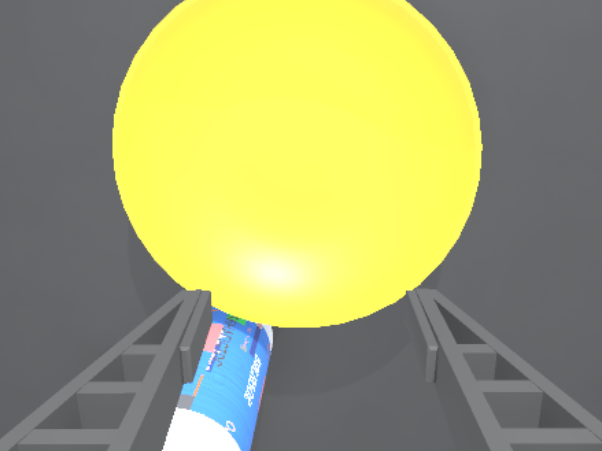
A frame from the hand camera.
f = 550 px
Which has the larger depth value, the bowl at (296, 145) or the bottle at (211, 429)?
the bowl

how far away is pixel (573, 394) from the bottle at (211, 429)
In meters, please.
approx. 0.254 meters

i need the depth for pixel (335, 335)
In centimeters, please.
approx. 36.9 centimeters

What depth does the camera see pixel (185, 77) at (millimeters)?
approx. 302 millimeters

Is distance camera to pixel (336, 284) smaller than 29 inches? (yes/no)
yes

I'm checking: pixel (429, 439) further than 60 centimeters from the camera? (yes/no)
no

